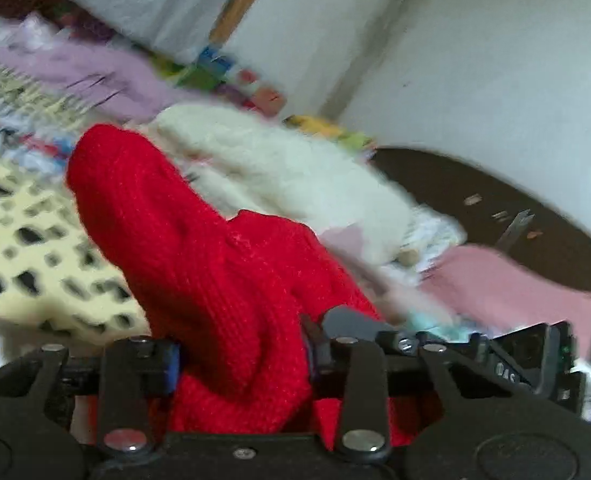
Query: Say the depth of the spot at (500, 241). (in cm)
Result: 124.1
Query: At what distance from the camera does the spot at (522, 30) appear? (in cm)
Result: 144.3
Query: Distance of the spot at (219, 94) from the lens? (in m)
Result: 1.689
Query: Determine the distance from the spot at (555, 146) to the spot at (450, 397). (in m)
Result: 1.587
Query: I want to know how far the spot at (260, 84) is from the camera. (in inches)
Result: 69.5
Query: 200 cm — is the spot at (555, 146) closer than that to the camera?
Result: Yes
